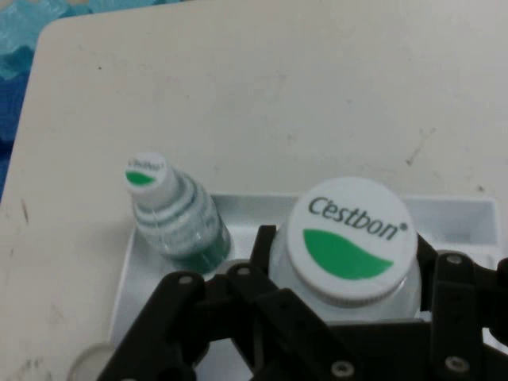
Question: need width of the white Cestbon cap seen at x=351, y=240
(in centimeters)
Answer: 4.0 centimeters

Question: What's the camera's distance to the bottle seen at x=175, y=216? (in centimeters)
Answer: 33.6 centimeters

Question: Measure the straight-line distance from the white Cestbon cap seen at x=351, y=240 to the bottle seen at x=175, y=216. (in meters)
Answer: 0.209 meters

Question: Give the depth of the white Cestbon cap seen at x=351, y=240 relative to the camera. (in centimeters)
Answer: 14.5 centimeters

